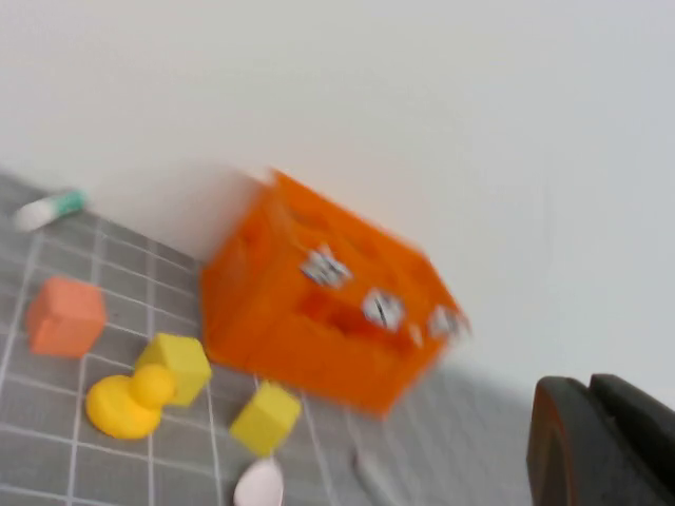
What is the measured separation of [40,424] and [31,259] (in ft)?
0.547

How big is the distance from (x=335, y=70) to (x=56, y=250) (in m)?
0.295

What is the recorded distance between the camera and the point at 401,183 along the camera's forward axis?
2.188 ft

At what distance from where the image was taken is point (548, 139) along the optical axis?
2.195 ft

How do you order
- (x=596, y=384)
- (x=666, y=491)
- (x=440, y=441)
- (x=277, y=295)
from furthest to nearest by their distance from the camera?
1. (x=440, y=441)
2. (x=277, y=295)
3. (x=596, y=384)
4. (x=666, y=491)

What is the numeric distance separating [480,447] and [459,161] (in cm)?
30.7

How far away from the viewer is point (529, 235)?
0.731m

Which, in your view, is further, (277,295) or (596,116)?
(596,116)

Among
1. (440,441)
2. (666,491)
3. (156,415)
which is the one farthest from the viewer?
(440,441)

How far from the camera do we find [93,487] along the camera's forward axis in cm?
38.3

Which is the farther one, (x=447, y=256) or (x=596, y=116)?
(x=447, y=256)

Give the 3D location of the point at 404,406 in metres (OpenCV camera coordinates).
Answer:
(0.074, 0.152, 0.666)

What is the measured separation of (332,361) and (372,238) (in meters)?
0.154

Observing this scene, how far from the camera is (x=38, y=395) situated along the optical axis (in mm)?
414

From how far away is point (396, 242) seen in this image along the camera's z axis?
67.1cm

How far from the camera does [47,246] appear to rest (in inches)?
21.30

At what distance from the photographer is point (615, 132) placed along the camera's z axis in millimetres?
677

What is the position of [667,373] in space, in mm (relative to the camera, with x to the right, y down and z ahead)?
(470, 158, 904)

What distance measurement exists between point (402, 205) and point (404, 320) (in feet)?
0.580

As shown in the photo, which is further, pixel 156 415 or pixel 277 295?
pixel 277 295

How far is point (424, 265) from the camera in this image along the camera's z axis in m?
0.667

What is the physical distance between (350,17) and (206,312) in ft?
0.971

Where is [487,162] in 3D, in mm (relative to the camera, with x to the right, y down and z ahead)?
(162, -104, 671)
